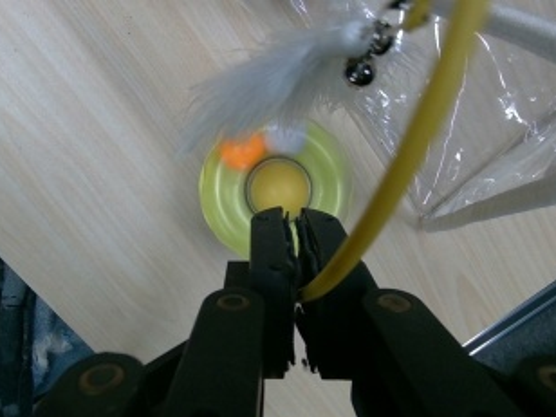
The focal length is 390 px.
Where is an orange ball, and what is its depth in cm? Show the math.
Position in the image: (242, 152)
Opposite edges: (223, 159), (267, 147)
Size in the image = sqrt((267 - 223)**2 + (159 - 147)**2) = 46 px
Actual size ~ 2.4 cm
Depth = focal length * actual size / size in the image = 390 * 2.4 / 46 = 20.3 cm
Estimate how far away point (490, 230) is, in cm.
30.3
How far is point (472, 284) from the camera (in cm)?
31.2
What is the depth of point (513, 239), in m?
0.308
